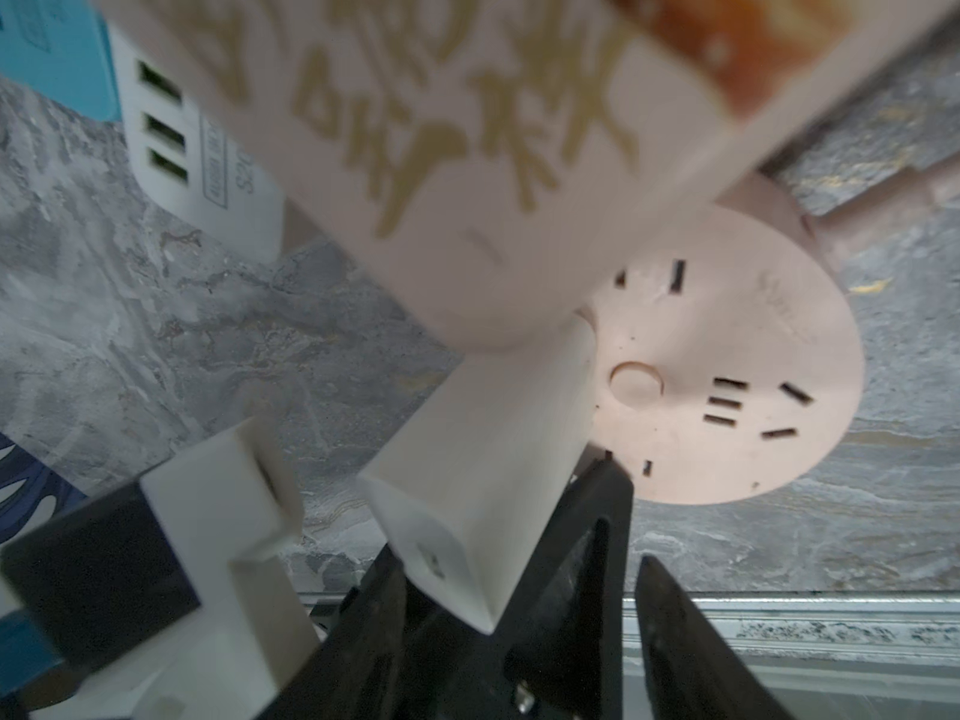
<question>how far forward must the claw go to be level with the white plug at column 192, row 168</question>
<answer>About 5.8 cm.</answer>
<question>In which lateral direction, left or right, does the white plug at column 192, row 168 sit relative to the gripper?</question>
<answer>Left.</answer>
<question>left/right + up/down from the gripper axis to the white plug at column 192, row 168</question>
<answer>9.4 cm left, 8.1 cm up.</answer>
